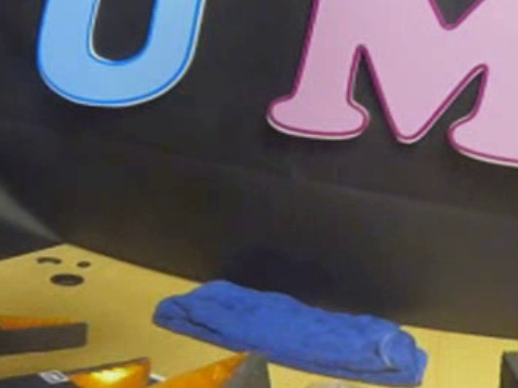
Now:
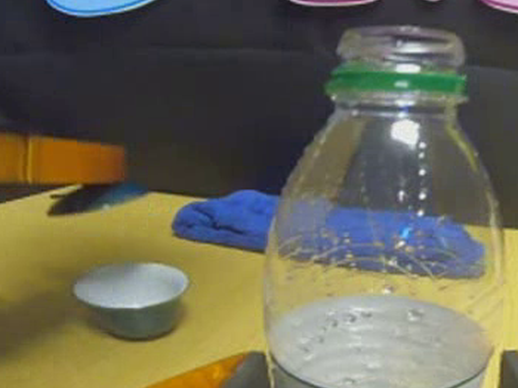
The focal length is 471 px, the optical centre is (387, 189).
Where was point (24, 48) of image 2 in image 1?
[20, 116]
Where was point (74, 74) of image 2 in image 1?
[67, 153]
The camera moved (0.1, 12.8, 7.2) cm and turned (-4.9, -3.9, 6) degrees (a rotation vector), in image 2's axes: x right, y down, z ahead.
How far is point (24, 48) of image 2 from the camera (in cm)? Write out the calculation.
Match in image 1: (20, 116)
Lens distortion: too large to triangulate
Estimated depth ≈ 55.4 cm
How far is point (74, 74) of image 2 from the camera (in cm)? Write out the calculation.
Match in image 1: (67, 153)
Lens distortion: too large to triangulate
Estimated depth ≈ 57.8 cm
